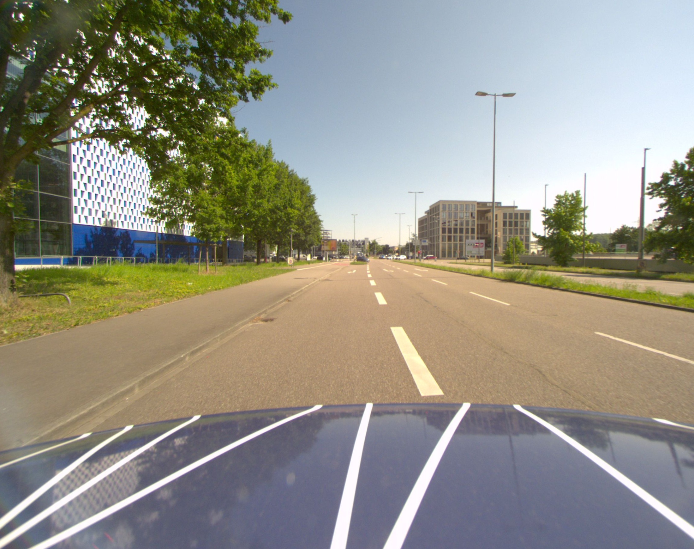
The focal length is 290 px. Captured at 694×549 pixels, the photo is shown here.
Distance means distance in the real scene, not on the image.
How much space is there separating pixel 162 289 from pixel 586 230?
4131 cm

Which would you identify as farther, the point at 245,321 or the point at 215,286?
the point at 215,286

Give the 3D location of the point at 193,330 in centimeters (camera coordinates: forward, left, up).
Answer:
(663, 330, -119)

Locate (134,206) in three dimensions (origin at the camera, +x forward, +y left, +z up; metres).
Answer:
(34.65, 23.99, 7.83)

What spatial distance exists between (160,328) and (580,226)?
4456cm

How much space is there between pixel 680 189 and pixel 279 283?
1232 inches

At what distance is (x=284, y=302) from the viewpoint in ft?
34.8

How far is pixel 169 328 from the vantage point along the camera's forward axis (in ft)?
22.5

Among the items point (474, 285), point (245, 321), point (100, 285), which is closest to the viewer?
point (245, 321)

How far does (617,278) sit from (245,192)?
30406 millimetres

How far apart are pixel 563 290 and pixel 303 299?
410 inches

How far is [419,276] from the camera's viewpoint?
20.5m

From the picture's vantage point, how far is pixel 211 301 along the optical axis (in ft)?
33.9

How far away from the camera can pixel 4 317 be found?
24.2 feet

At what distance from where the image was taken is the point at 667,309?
6902mm

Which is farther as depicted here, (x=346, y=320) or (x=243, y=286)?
(x=243, y=286)

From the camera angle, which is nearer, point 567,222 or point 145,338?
point 145,338

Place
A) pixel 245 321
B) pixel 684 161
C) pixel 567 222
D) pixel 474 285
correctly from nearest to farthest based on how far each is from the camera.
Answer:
pixel 245 321 < pixel 474 285 < pixel 684 161 < pixel 567 222

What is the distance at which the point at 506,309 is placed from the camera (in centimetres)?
802

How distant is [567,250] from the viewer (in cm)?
3592

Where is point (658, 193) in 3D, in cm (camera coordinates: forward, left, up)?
(2244, -2711, 699)

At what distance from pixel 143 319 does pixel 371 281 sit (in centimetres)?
1217

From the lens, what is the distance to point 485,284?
14.6 m
